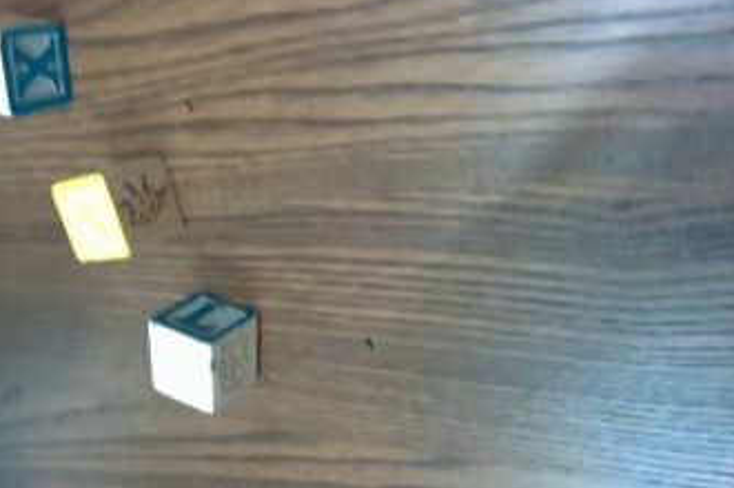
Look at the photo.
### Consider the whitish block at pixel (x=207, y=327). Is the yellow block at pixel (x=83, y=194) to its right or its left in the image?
left

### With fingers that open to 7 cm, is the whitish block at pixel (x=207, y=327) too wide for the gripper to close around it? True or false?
false

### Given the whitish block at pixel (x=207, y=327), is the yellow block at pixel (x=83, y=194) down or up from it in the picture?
up

